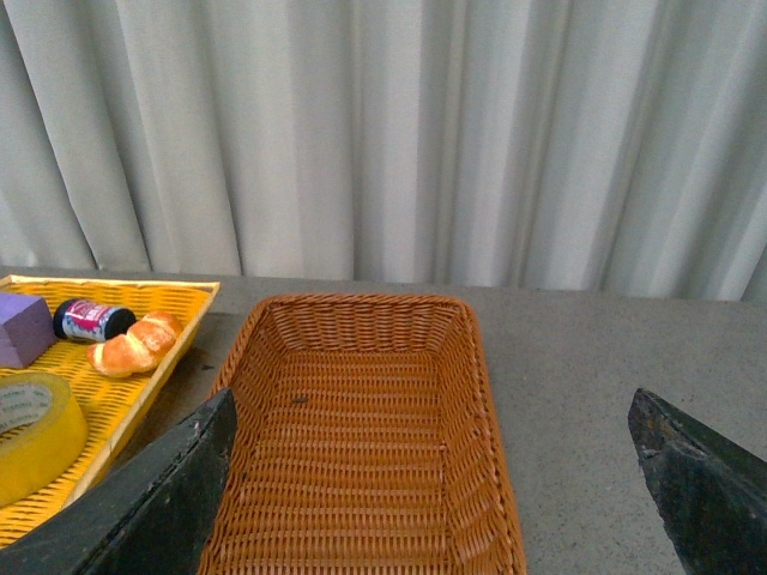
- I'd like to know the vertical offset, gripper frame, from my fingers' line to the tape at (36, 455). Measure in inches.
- down by 9.2 inches
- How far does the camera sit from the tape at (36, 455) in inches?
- 15.0 inches
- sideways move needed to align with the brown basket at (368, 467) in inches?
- left by 0.9 inches
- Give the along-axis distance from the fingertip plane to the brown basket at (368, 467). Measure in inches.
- 7.9 inches
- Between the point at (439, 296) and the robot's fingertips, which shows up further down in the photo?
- the robot's fingertips
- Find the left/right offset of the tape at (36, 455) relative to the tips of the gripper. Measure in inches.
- left by 11.4 inches
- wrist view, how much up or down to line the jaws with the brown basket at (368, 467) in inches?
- down by 10.3 inches
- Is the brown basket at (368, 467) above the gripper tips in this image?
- no
